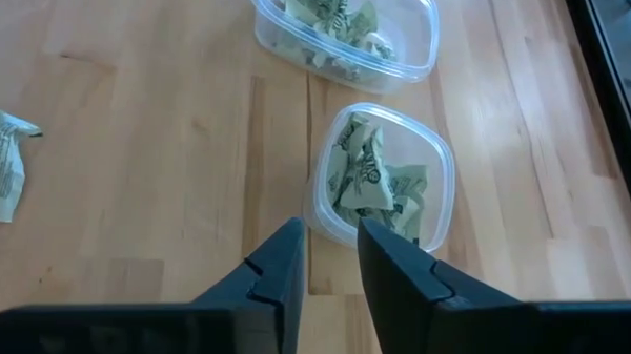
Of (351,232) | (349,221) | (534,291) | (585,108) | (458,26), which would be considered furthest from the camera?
(585,108)

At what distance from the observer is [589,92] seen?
1.322 ft

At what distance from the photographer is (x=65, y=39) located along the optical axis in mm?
214

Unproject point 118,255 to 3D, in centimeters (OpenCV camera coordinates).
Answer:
(-10.9, 4.4, 18.7)

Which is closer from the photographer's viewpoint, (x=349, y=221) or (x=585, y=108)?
(x=349, y=221)

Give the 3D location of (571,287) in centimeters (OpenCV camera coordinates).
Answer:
(21.9, 9.4, 29.6)

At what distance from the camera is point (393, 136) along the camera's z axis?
0.221 m

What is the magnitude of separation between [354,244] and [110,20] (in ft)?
0.716

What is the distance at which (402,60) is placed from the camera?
305 mm

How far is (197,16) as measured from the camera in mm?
253

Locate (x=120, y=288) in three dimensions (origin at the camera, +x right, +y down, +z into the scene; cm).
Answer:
(-10.6, 6.0, 18.2)

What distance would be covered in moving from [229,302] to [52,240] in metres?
0.174

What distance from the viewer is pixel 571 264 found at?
30.4cm

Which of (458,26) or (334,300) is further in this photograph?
(458,26)

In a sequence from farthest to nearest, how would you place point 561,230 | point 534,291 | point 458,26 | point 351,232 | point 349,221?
1. point 458,26
2. point 561,230
3. point 534,291
4. point 349,221
5. point 351,232

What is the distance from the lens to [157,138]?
0.214 metres

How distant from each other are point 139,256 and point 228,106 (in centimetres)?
11.3

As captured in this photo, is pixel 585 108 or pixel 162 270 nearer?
pixel 162 270

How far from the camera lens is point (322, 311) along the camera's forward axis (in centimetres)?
21.7

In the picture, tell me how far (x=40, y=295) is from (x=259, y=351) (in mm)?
187

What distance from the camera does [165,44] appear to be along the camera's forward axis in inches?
9.32

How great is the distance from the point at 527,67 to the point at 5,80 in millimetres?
454

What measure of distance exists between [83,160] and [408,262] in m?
0.198
